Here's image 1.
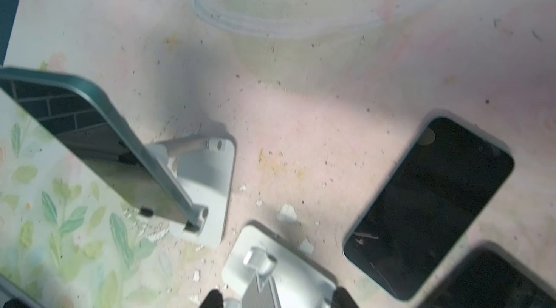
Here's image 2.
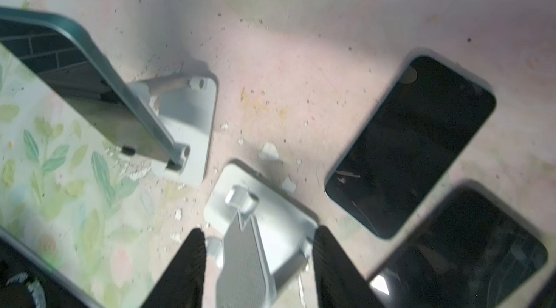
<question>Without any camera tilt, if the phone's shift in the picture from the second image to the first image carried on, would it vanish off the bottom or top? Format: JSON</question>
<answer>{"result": "bottom"}</answer>
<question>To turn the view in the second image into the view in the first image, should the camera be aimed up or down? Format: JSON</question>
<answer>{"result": "up"}</answer>
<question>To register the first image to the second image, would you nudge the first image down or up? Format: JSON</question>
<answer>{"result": "up"}</answer>
